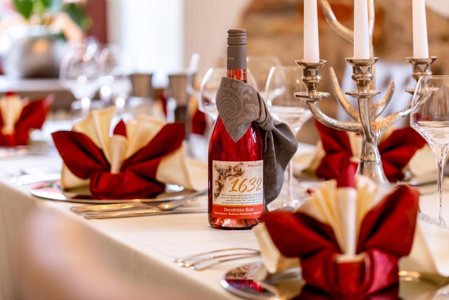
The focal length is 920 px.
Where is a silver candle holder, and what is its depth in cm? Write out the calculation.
Location: (363, 110)
Opposite edges: (324, 60), (389, 183)
Size in pixels = sqrt((389 - 324)**2 + (183 - 60)**2) = 139 px
Physical size ~ 21.9 cm
Depth = focal length * physical size / size in pixels = 920 * 21.9 / 139 = 144.9 cm
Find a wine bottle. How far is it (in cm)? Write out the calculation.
Location: (236, 160)
Opposite edges: (235, 228), (237, 29)
Size in pixels = sqrt((237 - 235)**2 + (228 - 29)**2) = 199 px
Physical size ~ 30.5 cm
Depth = focal length * physical size / size in pixels = 920 * 30.5 / 199 = 141.0 cm
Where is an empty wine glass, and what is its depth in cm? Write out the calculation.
Location: (286, 112)
Opposite edges: (285, 66), (293, 206)
Size in pixels = sqrt((293 - 285)**2 + (206 - 66)**2) = 140 px
Physical size ~ 24.7 cm
Depth = focal length * physical size / size in pixels = 920 * 24.7 / 140 = 162.3 cm
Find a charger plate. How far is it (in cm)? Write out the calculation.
Location: (86, 195)
Opposite edges: (31, 192), (199, 192)
Size in pixels = 199 - 31 = 168 px
Physical size ~ 30.9 cm
Depth = focal length * physical size / size in pixels = 920 * 30.9 / 168 = 169.2 cm
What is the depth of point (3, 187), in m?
1.850
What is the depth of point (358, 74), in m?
1.399
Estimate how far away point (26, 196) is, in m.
1.707
